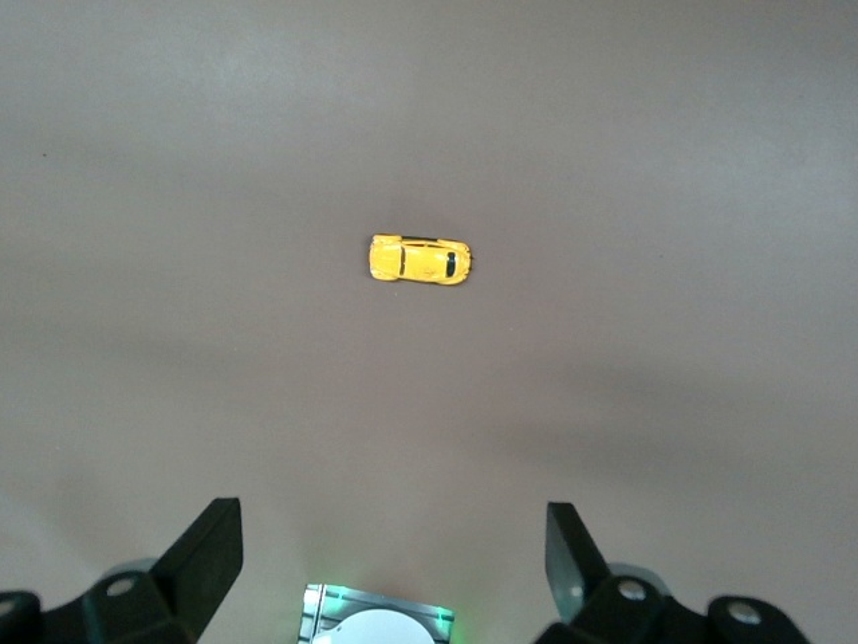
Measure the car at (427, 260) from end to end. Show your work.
True span ≈ 10.7 cm
Edge pixels: (369, 255), (470, 264)
Span in pixels = sqrt((470 - 369)^2 + (264 - 255)^2) = 101 px
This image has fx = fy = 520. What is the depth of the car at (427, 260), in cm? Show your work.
Depth = focal length * true span / span in pixels = 520 * 10.7 / 101 = 55.1 cm
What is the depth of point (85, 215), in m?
0.569
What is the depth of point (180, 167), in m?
0.551
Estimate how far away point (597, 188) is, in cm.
53.6
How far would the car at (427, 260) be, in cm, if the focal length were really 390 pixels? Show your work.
Depth = focal length * true span / span in pixels = 390 * 10.7 / 101 = 41.3 cm
